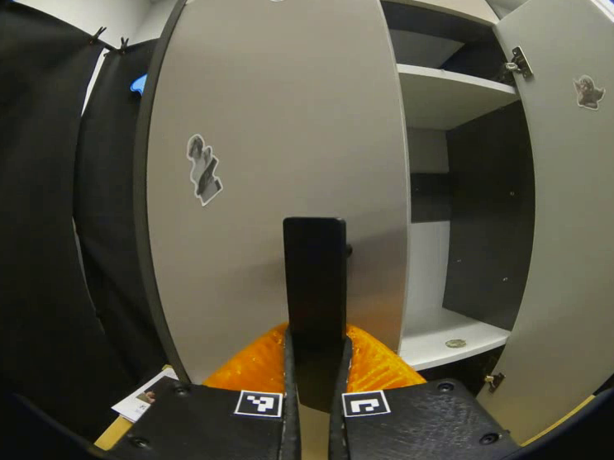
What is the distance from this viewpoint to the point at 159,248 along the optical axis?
0.224m

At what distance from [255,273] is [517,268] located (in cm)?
36.4

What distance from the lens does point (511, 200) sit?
0.310 meters

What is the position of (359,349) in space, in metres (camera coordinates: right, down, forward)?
(0.025, 0.069, 0.119)

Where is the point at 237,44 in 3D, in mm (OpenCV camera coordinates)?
(-69, -198, 186)

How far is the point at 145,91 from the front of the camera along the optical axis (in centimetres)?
19.7

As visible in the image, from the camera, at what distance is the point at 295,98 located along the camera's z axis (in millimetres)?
190

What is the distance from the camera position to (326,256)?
0.408 ft

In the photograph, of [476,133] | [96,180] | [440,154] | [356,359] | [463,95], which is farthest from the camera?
[96,180]

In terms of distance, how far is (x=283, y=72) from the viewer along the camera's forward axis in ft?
0.612

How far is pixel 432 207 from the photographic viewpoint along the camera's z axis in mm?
517

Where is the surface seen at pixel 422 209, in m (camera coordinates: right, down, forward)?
(0.244, -0.046, 0.518)

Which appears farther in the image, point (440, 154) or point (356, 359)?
point (440, 154)

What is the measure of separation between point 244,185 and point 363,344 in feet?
0.522

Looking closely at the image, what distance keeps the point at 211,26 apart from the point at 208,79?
88 millimetres

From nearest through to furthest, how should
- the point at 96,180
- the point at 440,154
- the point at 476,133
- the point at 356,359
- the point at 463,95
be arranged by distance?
1. the point at 356,359
2. the point at 463,95
3. the point at 476,133
4. the point at 440,154
5. the point at 96,180

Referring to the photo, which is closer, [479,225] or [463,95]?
[463,95]

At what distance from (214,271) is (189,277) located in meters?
0.028

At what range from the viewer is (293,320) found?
13.4 centimetres

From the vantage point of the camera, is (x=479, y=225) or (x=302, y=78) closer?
(x=302, y=78)

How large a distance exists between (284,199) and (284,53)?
0.150 meters

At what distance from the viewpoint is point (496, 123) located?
312mm

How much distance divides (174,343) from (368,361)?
0.228 meters
